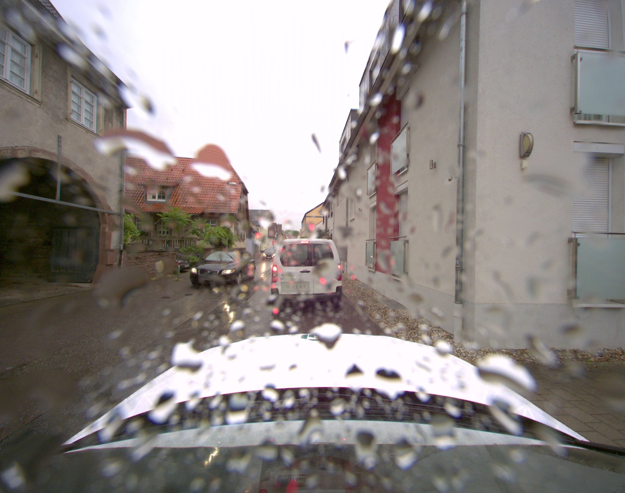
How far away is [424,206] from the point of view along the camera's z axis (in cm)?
515

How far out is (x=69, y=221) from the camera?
26.8ft

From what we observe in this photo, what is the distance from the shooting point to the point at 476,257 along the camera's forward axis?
369 cm

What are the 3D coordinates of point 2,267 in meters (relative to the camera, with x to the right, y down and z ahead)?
(-10.78, 0.75, 8.02)

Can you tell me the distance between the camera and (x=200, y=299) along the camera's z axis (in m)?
8.59

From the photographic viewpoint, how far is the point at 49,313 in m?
5.01

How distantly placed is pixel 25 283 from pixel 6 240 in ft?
5.92

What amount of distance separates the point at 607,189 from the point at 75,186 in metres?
14.2

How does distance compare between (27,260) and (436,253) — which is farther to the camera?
(27,260)

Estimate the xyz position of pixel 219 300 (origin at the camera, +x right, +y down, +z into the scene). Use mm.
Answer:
(-3650, 2049, 8739)

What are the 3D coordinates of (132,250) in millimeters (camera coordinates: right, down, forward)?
(-7421, 232, 9430)

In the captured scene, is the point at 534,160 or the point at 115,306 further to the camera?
the point at 115,306

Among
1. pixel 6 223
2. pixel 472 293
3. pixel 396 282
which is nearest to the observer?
pixel 472 293

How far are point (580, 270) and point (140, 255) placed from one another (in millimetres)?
13202

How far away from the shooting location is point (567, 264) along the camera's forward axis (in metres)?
3.70

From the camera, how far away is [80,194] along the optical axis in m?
8.25

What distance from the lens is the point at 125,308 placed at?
220 inches

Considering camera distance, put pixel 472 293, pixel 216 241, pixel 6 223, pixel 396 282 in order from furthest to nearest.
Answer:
1. pixel 216 241
2. pixel 6 223
3. pixel 396 282
4. pixel 472 293

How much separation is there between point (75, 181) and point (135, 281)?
409cm

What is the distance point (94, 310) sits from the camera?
17.4 ft

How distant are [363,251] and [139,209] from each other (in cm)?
1652

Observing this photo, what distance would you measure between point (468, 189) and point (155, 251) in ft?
39.6

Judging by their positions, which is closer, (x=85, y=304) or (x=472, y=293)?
(x=472, y=293)
